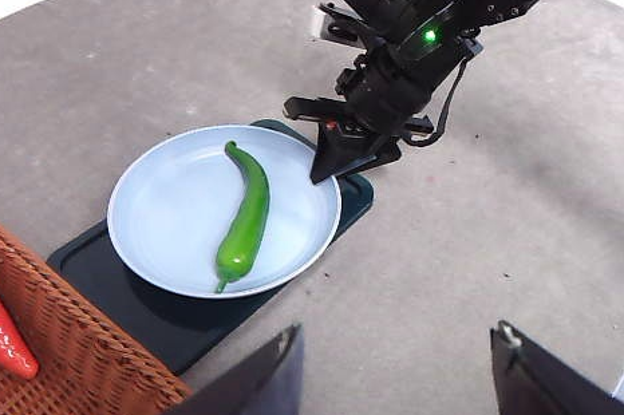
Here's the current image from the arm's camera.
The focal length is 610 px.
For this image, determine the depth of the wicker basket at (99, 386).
43.6 cm
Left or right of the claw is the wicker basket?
left
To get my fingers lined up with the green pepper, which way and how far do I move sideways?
13.7 cm left
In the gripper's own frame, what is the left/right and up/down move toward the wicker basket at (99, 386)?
21.4 cm left, then 19.2 cm down
